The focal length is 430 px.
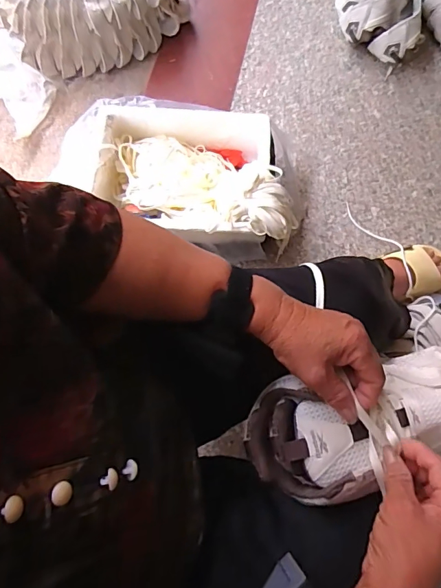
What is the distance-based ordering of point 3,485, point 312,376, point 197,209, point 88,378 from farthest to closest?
point 197,209 > point 312,376 > point 88,378 > point 3,485

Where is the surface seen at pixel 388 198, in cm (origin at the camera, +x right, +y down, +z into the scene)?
(38.6, -22.7, 91.6)

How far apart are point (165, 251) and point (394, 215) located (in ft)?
2.36

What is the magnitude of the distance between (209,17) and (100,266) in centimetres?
103.6

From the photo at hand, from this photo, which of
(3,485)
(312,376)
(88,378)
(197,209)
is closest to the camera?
(3,485)

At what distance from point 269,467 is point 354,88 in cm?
92.5

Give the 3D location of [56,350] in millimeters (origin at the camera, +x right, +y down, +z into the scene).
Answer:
(-89, 27, 254)

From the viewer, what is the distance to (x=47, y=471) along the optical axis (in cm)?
24.3

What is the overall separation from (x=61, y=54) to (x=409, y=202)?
915 mm

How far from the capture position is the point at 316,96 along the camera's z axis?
98.1cm

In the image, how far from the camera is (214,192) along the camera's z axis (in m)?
0.82

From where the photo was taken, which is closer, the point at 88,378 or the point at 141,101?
the point at 88,378

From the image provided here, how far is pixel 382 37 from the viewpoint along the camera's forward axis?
90.5 cm

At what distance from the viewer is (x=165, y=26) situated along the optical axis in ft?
3.36

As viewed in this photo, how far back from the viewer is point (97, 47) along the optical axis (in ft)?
3.24

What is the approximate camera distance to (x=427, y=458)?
0.36 meters

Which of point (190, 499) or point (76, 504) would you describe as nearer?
point (76, 504)

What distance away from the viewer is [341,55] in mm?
990

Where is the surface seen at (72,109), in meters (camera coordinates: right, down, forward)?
(-0.368, -0.478, 1.043)

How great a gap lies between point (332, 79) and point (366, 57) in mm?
108

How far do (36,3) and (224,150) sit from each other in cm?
53.5

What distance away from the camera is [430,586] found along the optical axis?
31.7 centimetres

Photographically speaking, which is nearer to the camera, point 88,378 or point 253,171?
point 88,378
